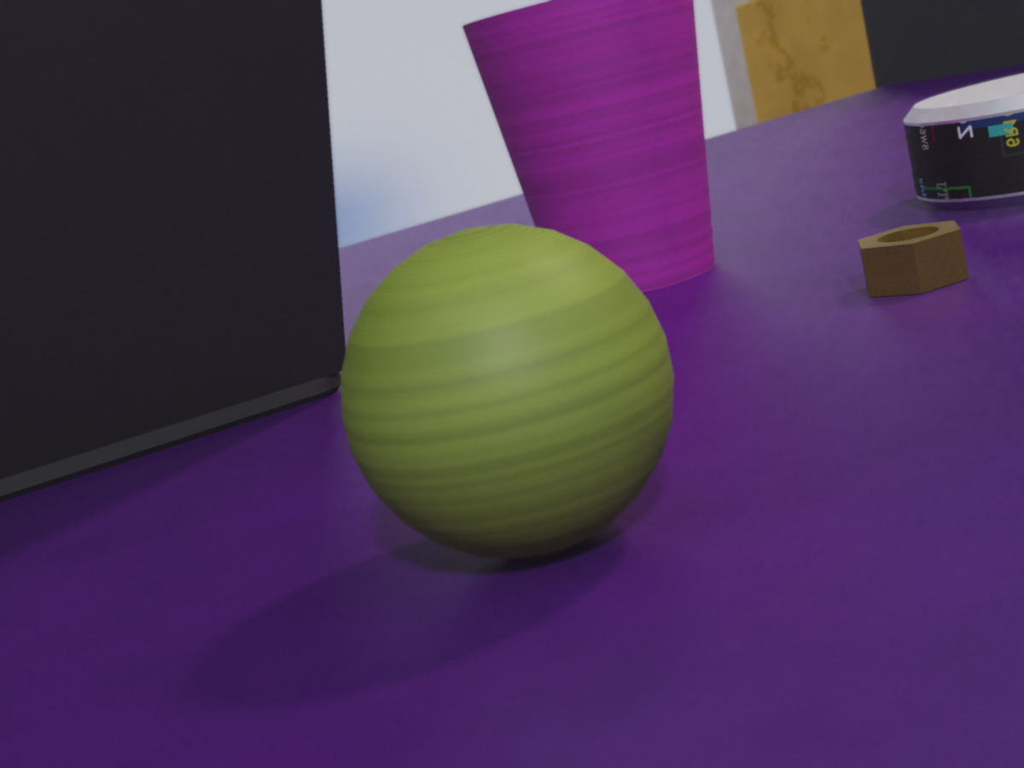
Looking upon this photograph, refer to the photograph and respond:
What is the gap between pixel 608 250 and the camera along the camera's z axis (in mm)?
457

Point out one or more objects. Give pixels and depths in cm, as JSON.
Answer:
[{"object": "nut", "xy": [913, 259], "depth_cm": 36.2}]

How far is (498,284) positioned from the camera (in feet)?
0.71

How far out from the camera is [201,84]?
0.34 m

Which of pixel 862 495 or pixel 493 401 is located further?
pixel 862 495

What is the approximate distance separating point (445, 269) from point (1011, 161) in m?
0.29

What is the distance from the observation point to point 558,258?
22.2cm

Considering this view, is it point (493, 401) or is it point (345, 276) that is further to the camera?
point (345, 276)

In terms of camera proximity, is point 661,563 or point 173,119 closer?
point 661,563

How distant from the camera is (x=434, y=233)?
2.628 feet

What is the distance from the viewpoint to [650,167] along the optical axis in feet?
1.47

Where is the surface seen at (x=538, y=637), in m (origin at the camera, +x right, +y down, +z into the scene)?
(0.004, 0.037, 0.207)

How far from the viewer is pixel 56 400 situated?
37.3cm

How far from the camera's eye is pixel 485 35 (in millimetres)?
449

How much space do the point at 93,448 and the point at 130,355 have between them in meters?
0.03

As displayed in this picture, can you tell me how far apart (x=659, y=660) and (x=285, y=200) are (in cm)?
21.3

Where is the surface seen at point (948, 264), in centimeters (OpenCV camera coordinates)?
(11.4, -3.1, 36.5)

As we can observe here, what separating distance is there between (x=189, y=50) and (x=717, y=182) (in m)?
0.43
